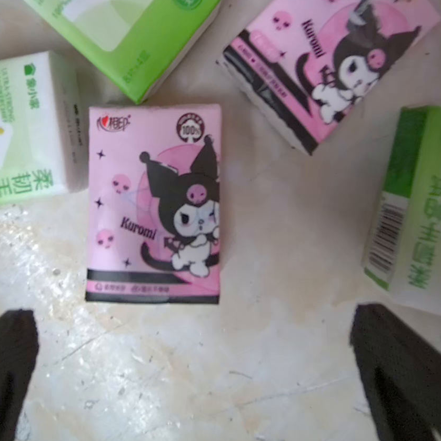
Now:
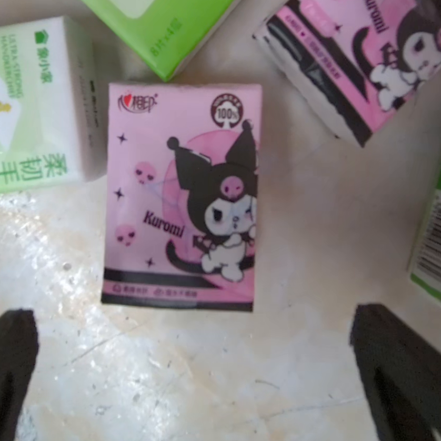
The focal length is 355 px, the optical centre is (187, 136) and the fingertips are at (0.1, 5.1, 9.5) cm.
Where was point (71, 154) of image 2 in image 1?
[57, 169]
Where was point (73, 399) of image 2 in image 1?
[64, 394]
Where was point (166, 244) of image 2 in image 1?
[141, 245]
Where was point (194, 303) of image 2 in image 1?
[167, 298]
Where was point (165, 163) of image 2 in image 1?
[138, 175]
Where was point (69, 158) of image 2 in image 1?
[54, 172]
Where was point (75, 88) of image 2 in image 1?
[59, 112]
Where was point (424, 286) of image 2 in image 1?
[373, 277]
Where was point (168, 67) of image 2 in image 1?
[139, 92]
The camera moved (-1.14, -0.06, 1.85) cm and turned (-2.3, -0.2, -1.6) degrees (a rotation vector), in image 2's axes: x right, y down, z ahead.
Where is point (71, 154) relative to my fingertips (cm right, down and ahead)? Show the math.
Same point in image 1: (57, 169)
Lens distortion: small
With the camera's turn undone = (57, 169) rotated by (2.3, 0.2, 1.6) degrees = (58, 151)
Parallax in x = 58 - 71 = -13 px
Pixels from centre = 58 - 187 = -129 px
Depth = (focal length × move right - pixels from centre × move ahead) / parallax = (355 × (-1.14) - (-129) × 1.85) / (-13) = (-404.7 - (-238.65)) / (-13) = -166.05 / (-13) = 12.8 cm
Right of the camera = (x - centre x) × depth / focal length = (71 - 187) × 12.8 / 355 = -4.2 cm
Down from the camera = (y - centre y) × depth / focal length = (154 - 136) × 12.8 / 355 = 0.6 cm
Offset = (right, down, depth) - fingertips = (-4.2, 0.6, 12.8) - (0.1, 5.1, 9.5) = (-4.3, -4.5, 3.3) cm
Would closing now pinch that exact spot? no
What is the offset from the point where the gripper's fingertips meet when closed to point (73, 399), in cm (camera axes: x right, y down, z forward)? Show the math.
Same point in image 1: (64, 394)
Lens distortion: small
With the camera's turn undone = (64, 394) rotated by (2.3, 0.2, 1.6) degrees = (62, 369)
Parallax in y = 369 - 399 = -30 px
Pixels from centre = 369 - 136 = 233 px
Depth = (focal length × move down - pixels from centre × move ahead) / parallax = (355 × (-0.06) - 233 × 1.85) / (-30) = (-21.3 - 431.05) / (-30) = -452.35 / (-30) = 15.1 cm
Right of the camera ≈ -4.9 cm
Down from the camera ≈ 10.5 cm
Offset = (right, down, depth) - fingertips = (-4.9, 10.5, 15.1) - (0.1, 5.1, 9.5) = (-5.0, 5.4, 5.6) cm
Would closing now pinch that exact spot? no
